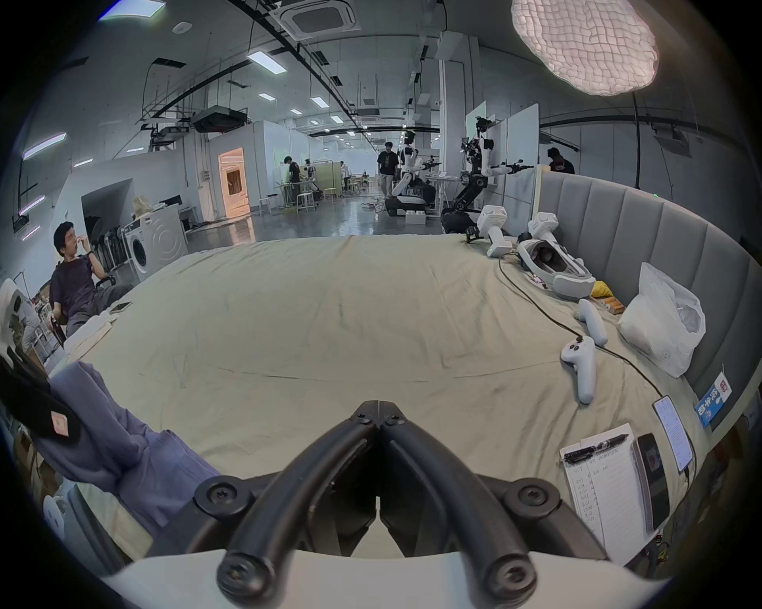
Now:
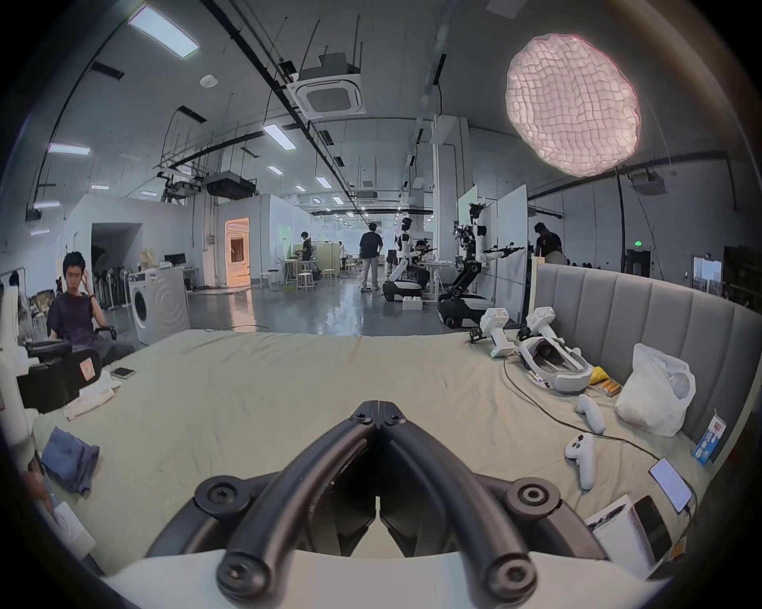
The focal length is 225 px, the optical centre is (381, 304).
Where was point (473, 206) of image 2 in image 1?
[480, 119]
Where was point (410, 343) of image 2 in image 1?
[403, 240]
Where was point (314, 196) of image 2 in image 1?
[311, 117]
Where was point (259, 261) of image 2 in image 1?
[257, 188]
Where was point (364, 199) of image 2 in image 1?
[365, 117]
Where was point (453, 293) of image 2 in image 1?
[456, 206]
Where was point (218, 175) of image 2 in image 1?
[205, 112]
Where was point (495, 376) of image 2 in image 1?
[488, 270]
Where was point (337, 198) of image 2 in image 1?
[337, 118]
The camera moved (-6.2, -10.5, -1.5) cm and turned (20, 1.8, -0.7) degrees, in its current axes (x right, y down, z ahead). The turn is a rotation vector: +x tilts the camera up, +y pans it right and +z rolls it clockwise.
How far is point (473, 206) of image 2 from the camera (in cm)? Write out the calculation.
Same point in image 1: (480, 119)
Lens distortion: too large to triangulate
Depth ≈ 244.9 cm
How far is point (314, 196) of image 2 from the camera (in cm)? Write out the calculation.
Same point in image 1: (311, 117)
Lens distortion: too large to triangulate
Depth ≈ 699.0 cm
